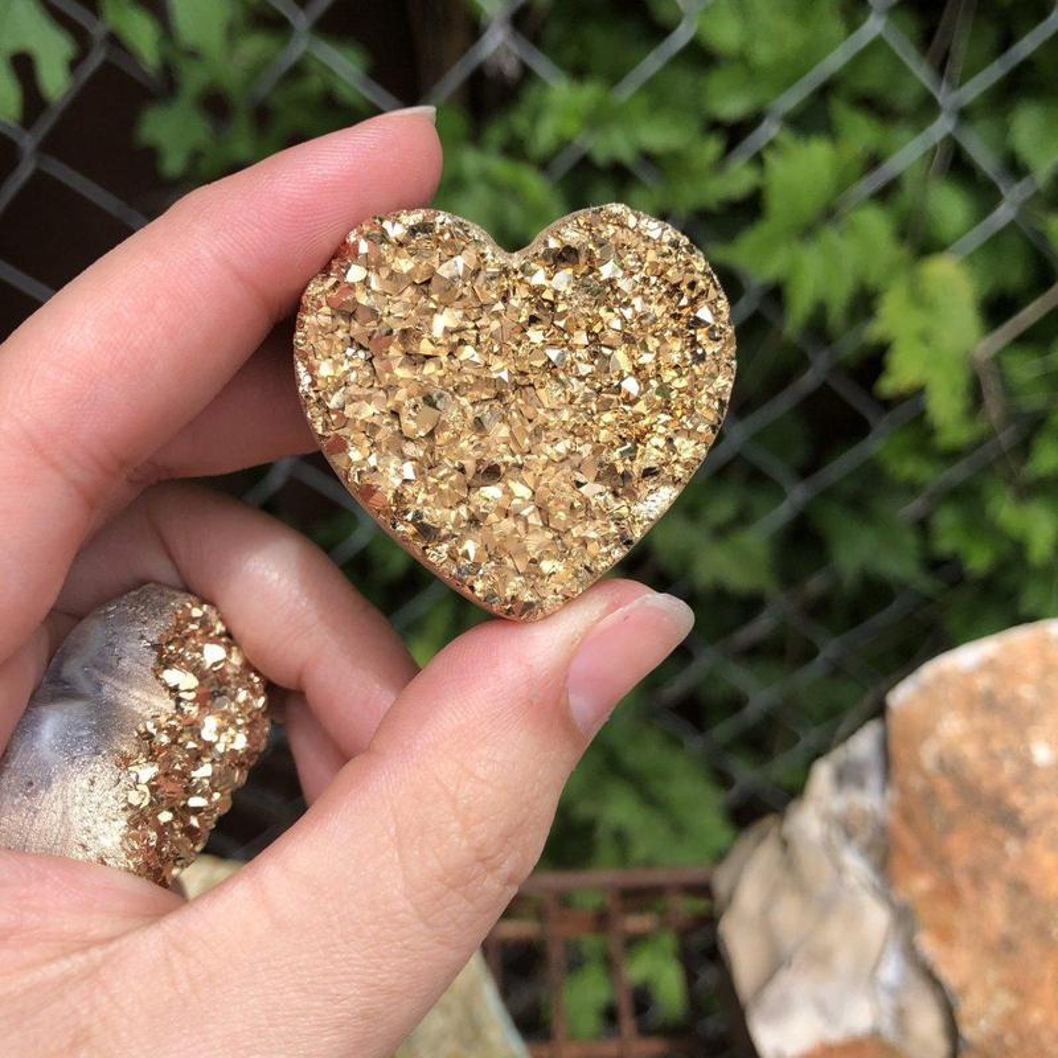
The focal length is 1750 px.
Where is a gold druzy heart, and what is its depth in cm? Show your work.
Position in the image: (517, 392)
Edge pixels: (299, 388), (728, 396)
Span in pixels = √((728 - 299)² + (396 - 388)²) = 429 px
Physical span ≈ 4.6 cm
Depth = focal length · physical span / span in pixels = 1750 · 4.6 / 429 = 18.8 cm
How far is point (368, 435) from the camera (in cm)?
18.4
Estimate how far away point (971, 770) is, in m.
0.246
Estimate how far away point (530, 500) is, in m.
0.189
